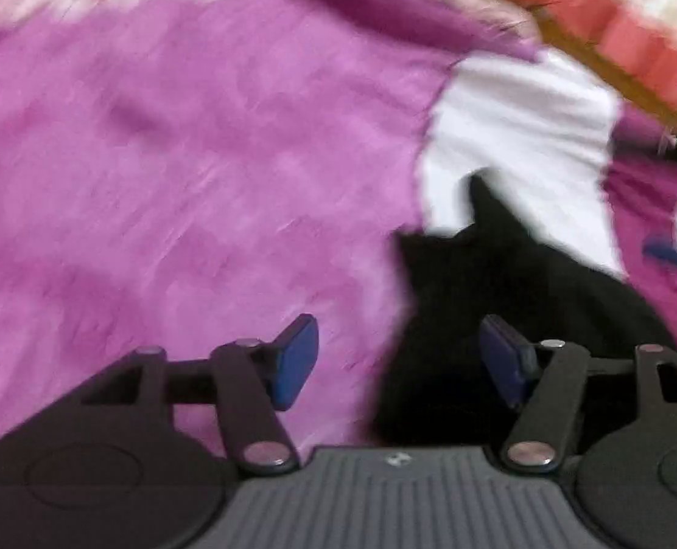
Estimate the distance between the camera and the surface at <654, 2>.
around 71.3 inches
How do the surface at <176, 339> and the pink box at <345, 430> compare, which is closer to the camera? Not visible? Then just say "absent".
absent
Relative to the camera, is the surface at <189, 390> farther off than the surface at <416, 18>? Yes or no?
no
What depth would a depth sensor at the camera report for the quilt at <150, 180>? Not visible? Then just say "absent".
around 9.8 inches
